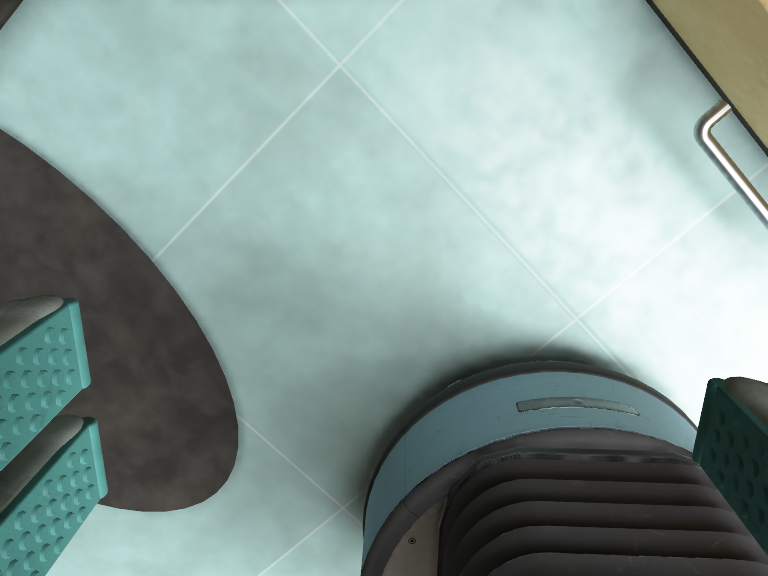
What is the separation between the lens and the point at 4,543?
10.4 cm

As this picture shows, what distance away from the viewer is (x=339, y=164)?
84.3 cm

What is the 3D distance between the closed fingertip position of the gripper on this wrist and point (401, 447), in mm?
739

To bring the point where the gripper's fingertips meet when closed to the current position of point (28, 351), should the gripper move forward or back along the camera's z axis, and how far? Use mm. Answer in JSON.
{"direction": "back", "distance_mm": 23}

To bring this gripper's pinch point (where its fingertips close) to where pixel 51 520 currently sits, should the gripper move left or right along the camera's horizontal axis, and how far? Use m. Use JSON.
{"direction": "left", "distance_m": 0.062}

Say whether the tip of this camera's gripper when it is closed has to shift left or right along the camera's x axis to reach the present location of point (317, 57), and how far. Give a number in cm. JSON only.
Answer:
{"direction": "left", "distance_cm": 8.4}

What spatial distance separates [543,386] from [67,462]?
2.381ft

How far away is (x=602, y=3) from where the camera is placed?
773 millimetres

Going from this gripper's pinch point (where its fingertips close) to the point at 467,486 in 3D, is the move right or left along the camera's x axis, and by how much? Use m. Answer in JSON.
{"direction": "right", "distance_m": 0.085}

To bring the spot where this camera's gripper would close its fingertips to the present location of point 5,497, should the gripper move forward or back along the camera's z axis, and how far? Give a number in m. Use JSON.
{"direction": "back", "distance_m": 0.023}

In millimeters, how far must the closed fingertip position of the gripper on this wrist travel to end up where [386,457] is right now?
779

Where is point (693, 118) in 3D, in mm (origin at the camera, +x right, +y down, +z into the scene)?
(386, -211, 811)

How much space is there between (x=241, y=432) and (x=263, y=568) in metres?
0.251

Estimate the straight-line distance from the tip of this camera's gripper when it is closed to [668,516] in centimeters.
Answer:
56.5

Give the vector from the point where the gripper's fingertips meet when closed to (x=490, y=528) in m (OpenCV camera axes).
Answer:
(0.097, 0.200, 0.475)

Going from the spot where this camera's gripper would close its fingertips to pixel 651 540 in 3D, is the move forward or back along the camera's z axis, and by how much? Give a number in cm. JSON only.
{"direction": "forward", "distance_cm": 43.5}

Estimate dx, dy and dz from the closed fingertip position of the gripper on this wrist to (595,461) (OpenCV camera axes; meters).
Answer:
(0.215, 0.154, 0.538)

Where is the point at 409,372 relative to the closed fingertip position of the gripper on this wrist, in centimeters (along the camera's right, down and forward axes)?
(3.5, 9.7, 80.4)

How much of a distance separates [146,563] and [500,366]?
66.5cm

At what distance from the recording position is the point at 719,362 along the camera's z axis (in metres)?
0.915
